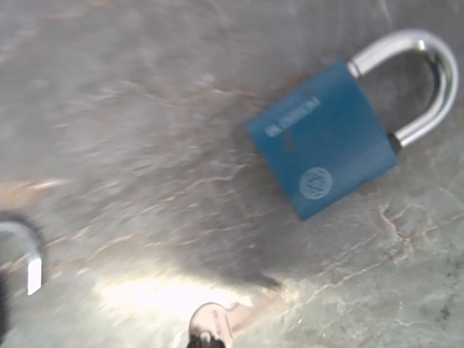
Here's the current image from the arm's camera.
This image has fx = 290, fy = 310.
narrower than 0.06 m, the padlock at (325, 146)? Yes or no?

yes

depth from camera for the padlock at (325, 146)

Its depth is about 9.0 cm.

